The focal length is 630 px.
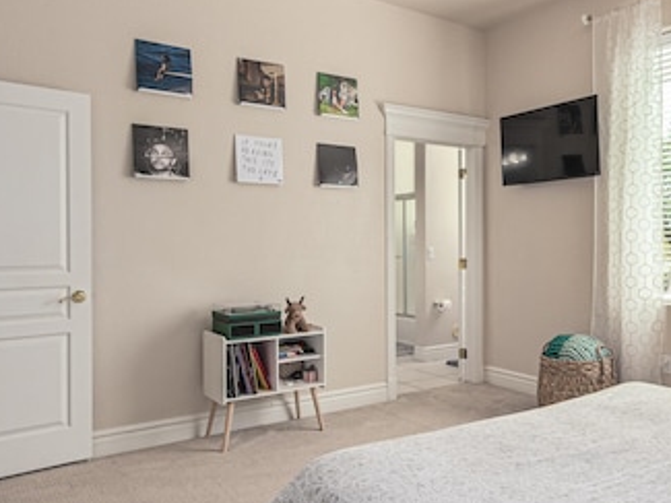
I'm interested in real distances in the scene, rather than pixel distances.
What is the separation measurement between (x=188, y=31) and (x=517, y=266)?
271cm

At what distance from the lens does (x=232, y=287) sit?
13.2 feet

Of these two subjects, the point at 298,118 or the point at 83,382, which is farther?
the point at 298,118

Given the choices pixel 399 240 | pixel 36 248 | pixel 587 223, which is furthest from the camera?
pixel 399 240

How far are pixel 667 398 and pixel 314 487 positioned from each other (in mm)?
1379

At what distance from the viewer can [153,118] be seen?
378 centimetres

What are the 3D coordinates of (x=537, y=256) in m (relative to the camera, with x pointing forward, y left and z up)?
(4.43, -1.48, -0.04)

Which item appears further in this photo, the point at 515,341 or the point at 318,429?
the point at 515,341

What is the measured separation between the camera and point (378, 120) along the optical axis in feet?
14.8

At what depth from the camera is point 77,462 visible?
11.6 feet

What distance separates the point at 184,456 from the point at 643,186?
300 cm

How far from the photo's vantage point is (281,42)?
4.14 m

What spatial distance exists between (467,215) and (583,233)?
111cm

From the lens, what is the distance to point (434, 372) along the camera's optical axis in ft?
18.4

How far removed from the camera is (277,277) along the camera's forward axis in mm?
4173

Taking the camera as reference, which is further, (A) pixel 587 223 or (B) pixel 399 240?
(B) pixel 399 240

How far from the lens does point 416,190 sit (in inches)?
254

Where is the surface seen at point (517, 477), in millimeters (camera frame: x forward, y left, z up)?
(1498, -447, -551)

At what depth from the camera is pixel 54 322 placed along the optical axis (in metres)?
3.47

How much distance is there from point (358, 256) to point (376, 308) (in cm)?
40

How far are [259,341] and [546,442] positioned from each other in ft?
7.30

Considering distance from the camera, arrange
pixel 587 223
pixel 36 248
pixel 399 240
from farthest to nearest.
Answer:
pixel 399 240, pixel 587 223, pixel 36 248

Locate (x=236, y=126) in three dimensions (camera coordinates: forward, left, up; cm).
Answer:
(400, 57, 76)
